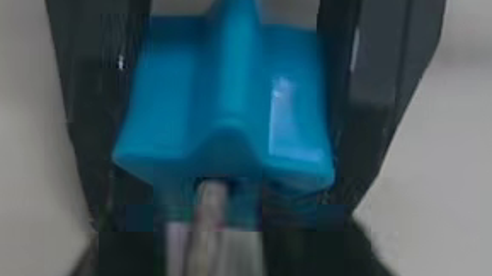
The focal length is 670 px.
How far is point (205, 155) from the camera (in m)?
0.095
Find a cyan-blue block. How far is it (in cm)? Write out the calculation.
Pixel: (227, 94)
Edges: (126, 117), (324, 93)
Size in the image = sqrt((324 - 126)**2 + (117 - 93)**2) = 199 px
Actual size ~ 3.0 cm
Distance from the camera = focal length * actual size / size in the image = 670 * 3.0 / 199 = 10.1 cm
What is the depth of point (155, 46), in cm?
10.7
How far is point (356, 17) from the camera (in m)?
0.096
